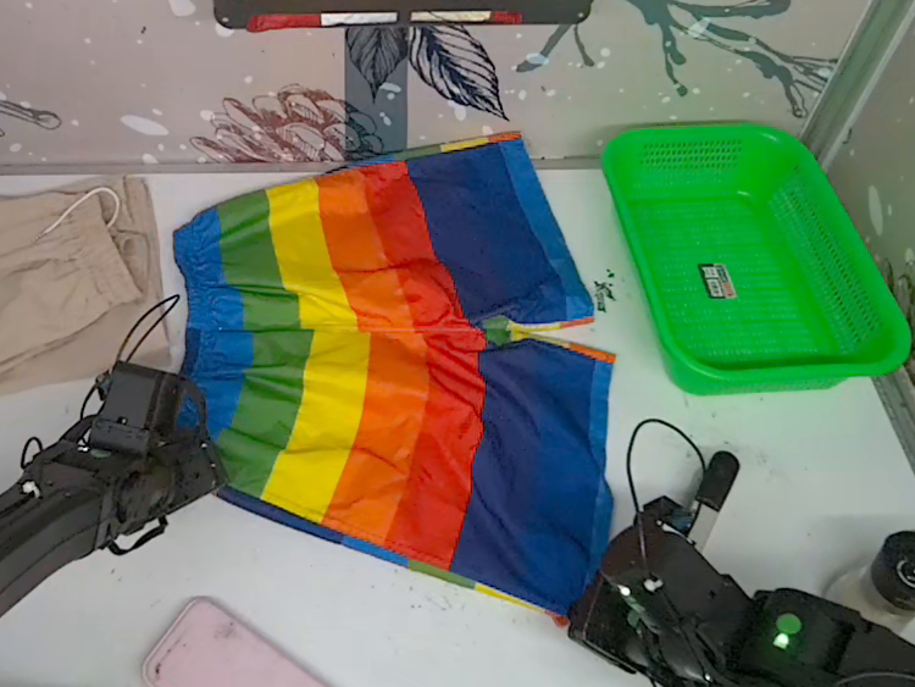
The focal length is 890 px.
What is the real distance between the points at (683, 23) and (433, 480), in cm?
66.3
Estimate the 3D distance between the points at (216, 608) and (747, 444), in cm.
59.0
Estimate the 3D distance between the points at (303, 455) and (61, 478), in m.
0.355
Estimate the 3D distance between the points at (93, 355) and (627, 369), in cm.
62.3
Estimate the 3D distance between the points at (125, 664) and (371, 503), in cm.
27.7
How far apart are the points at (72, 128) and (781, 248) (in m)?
0.964
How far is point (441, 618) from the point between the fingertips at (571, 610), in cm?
12.4
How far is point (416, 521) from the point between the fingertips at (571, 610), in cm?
16.7
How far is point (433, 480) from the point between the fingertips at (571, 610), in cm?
18.2
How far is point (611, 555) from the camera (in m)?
0.676
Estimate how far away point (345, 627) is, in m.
0.848
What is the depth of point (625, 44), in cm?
116.3
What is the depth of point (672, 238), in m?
1.168
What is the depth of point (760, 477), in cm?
93.6
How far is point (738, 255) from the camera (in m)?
1.140
